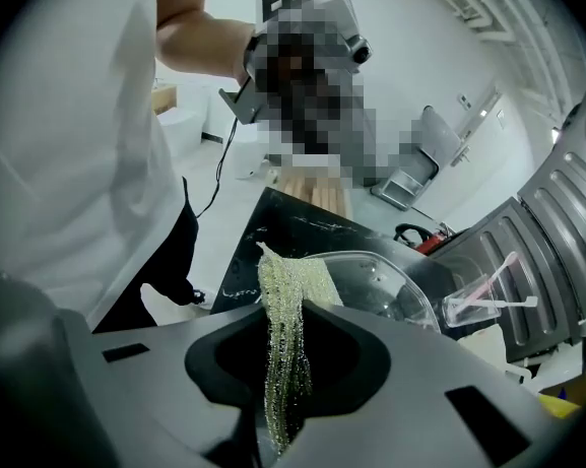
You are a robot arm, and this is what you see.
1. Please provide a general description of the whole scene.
A gripper is positioned over a dark tabletop, with a limp, shiny piece of material between its jaws and a clear round container just beyond. A person in a white top stands at the left, and part of the upper view is pixelated. The surrounding room is pale, with grey panelled objects at the right and pipes near the ceiling.
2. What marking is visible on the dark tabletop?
The dark tabletop bears thin, pale, irregular streaks resembling marble veining.
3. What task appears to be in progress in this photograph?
The gripper appears to be picking up or putting down a piece of limp material beside a clear bowl.
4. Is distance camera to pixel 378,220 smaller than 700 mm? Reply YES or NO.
NO.
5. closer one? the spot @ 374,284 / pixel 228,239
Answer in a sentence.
It's the spot @ 374,284.
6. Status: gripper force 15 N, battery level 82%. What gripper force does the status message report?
15 N
